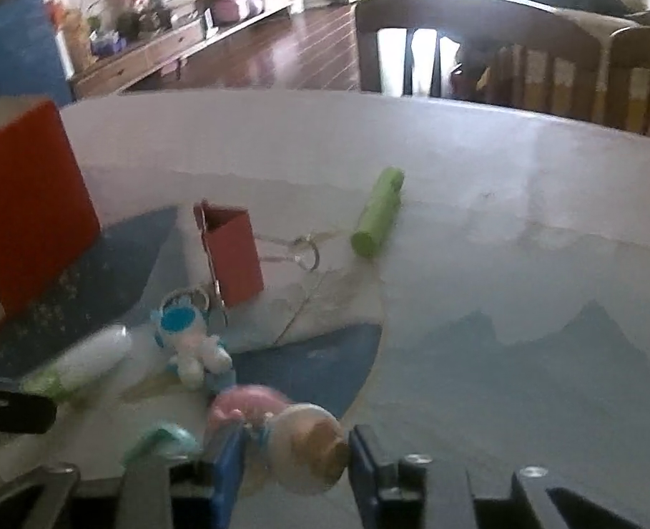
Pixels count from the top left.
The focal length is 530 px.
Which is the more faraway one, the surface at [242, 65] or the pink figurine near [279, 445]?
The surface at [242, 65] is further.
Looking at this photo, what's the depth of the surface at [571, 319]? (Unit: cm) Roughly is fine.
That's 26 cm.
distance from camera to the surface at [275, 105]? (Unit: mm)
526 mm.
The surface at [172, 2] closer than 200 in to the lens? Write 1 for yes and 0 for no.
1
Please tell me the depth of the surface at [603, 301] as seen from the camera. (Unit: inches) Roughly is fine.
The depth is 11 in.
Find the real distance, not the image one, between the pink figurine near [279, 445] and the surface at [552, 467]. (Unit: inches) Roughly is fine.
Estimated: 5 in.
